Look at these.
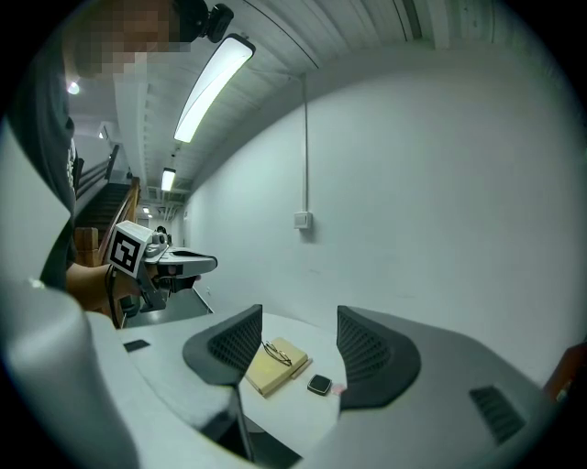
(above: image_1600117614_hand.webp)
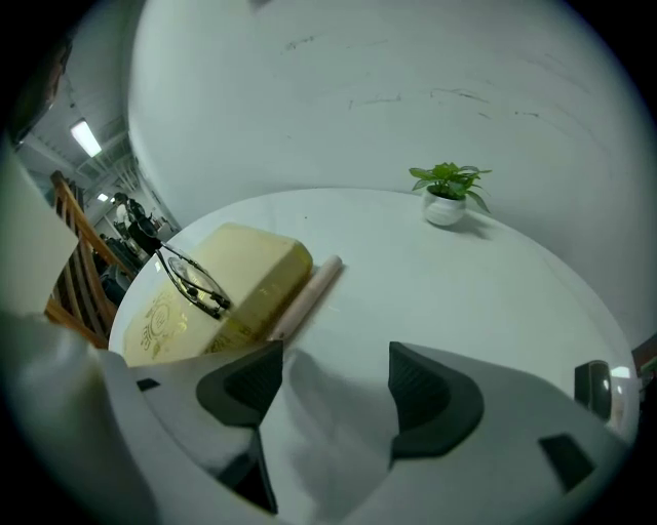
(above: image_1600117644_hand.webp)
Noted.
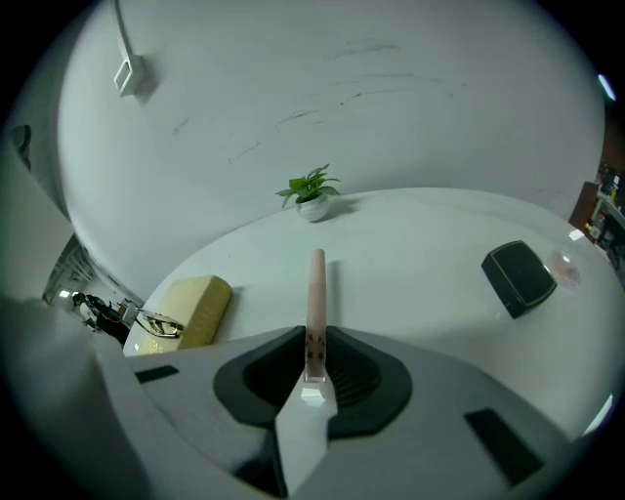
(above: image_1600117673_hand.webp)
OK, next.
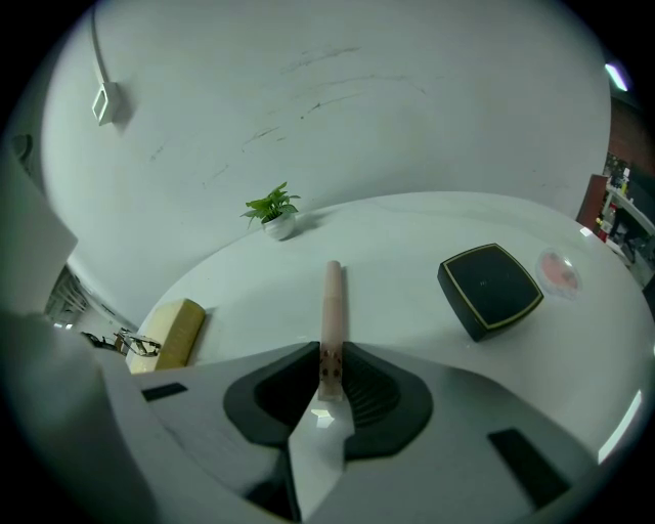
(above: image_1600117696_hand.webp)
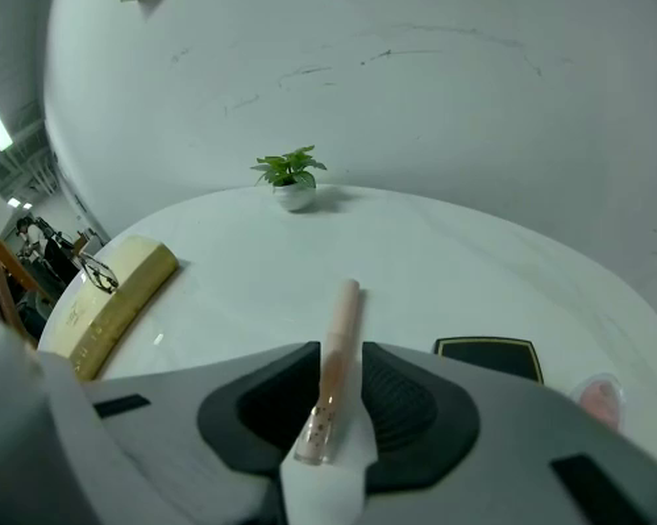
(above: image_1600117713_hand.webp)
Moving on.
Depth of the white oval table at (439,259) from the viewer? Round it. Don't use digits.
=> seventeen centimetres
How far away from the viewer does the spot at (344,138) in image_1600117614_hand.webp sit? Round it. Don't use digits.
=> sixty-one centimetres
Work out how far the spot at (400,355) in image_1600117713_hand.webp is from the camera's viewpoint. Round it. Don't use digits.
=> nine centimetres
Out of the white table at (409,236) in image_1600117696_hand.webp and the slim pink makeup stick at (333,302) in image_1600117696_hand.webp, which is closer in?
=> the slim pink makeup stick
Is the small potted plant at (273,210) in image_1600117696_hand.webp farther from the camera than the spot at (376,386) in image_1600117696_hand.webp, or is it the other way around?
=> the small potted plant at (273,210) in image_1600117696_hand.webp
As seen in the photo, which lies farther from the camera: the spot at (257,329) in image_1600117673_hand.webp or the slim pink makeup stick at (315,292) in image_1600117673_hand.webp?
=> the spot at (257,329) in image_1600117673_hand.webp
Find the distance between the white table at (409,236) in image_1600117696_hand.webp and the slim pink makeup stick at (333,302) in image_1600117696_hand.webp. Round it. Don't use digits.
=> twelve centimetres
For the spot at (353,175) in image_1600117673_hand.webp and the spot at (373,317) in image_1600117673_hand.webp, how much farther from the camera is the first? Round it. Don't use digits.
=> sixteen centimetres
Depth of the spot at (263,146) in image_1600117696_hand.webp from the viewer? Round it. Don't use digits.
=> twenty-four centimetres
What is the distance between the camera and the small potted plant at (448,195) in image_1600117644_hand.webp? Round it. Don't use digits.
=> fifteen centimetres
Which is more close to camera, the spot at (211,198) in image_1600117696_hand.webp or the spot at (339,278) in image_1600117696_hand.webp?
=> the spot at (339,278) in image_1600117696_hand.webp
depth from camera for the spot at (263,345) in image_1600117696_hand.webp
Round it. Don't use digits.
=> fourteen centimetres
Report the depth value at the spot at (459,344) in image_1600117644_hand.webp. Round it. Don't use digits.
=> nine centimetres
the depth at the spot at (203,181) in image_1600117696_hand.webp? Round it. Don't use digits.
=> twenty-seven centimetres
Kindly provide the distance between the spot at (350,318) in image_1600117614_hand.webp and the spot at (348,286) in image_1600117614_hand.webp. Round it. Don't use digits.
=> sixty centimetres
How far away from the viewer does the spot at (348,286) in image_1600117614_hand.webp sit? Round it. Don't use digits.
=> sixty centimetres
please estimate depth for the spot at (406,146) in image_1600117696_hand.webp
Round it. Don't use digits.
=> twenty-four centimetres
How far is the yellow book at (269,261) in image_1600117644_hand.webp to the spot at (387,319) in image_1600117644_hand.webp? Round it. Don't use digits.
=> eleven centimetres
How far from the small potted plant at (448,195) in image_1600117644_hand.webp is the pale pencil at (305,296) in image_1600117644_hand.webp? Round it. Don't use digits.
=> twenty-one centimetres
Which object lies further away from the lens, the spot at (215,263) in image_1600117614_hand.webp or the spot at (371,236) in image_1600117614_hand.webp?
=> the spot at (371,236) in image_1600117614_hand.webp
